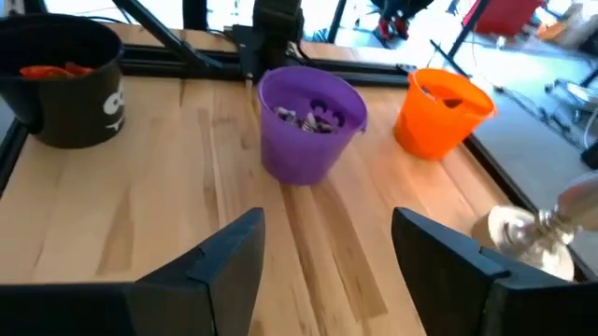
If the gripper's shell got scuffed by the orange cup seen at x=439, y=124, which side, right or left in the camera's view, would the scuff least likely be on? Left
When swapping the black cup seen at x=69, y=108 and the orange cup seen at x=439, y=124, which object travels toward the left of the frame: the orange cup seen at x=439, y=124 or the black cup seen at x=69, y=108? The orange cup
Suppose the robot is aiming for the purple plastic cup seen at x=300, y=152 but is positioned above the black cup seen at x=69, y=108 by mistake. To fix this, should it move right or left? Right
